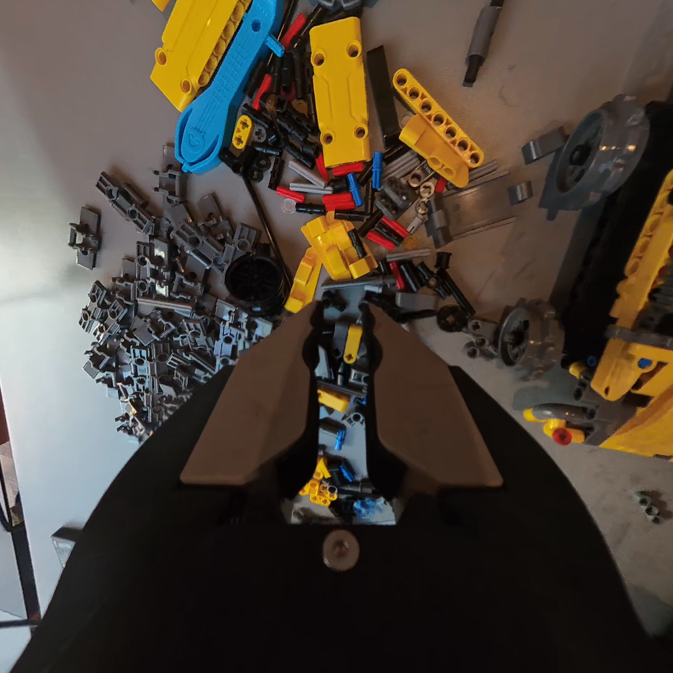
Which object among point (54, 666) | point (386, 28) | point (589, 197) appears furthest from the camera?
point (386, 28)

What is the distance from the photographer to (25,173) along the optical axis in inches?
7.81

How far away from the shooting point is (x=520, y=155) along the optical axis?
14.3cm

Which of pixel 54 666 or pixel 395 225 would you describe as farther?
pixel 395 225

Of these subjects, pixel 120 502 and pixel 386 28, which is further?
pixel 386 28

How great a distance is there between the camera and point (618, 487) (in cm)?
18.3

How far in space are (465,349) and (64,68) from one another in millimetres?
271

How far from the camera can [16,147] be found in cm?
19.4

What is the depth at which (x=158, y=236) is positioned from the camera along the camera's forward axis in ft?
0.621

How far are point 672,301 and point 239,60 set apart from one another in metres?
0.203

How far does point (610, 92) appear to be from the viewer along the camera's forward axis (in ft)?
0.426

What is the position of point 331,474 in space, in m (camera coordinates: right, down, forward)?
(-0.003, 0.095, 0.214)

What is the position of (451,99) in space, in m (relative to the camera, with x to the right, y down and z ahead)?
(0.054, -0.110, 0.142)

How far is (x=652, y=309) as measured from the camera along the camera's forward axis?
10.8 cm

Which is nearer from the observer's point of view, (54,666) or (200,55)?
(54,666)

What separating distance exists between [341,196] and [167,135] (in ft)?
0.344

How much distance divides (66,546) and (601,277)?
457 mm

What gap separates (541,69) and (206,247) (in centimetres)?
18.1

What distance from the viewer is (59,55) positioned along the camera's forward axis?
172 mm

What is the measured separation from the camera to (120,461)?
0.862 feet

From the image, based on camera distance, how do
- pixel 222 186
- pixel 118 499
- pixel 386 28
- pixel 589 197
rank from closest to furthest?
1. pixel 118 499
2. pixel 589 197
3. pixel 386 28
4. pixel 222 186

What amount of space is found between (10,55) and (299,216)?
0.607 feet

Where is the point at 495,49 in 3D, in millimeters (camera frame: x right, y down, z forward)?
(70, -126, 134)
